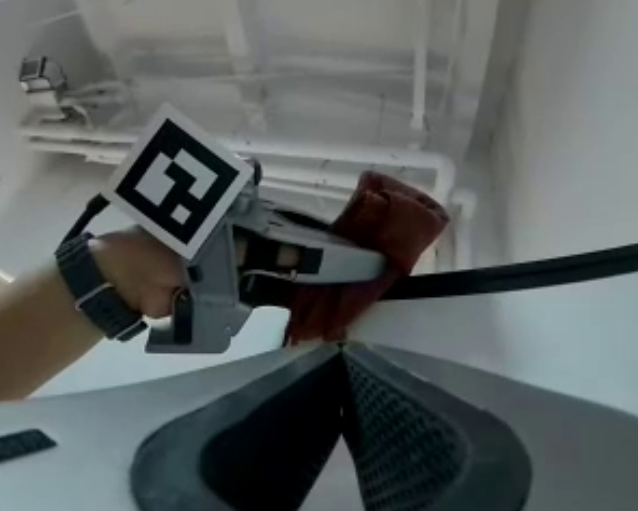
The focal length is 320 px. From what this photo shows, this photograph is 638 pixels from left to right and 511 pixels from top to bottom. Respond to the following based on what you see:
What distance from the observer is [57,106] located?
6.995ft

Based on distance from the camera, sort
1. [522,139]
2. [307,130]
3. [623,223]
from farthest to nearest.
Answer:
[307,130]
[522,139]
[623,223]

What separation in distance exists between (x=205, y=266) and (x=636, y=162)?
957 mm

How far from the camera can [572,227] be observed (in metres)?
0.910

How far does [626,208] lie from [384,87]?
1749 millimetres

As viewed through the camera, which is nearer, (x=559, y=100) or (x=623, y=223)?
(x=623, y=223)

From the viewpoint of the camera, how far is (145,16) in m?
1.970

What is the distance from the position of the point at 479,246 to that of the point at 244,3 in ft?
6.812

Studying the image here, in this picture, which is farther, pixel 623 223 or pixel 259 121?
pixel 259 121

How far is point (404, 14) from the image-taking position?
1532mm

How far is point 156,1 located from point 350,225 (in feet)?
8.989

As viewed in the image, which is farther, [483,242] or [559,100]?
[483,242]

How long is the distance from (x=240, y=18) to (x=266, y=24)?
213 mm

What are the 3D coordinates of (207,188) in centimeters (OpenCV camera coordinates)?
(-6.3, -3.6, 17.8)

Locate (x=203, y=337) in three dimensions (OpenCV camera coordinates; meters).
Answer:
(-0.082, 0.060, 0.231)

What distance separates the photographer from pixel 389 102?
2.071m

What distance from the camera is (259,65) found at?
2.027 m

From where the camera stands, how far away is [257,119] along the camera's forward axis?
2338 millimetres

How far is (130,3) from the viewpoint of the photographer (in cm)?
188.6

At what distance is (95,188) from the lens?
228.6cm

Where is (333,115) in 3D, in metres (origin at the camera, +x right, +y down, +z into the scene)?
(0.097, -1.039, 2.267)

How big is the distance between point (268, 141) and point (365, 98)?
3.032 ft

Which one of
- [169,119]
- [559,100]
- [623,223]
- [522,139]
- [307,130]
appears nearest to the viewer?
[169,119]
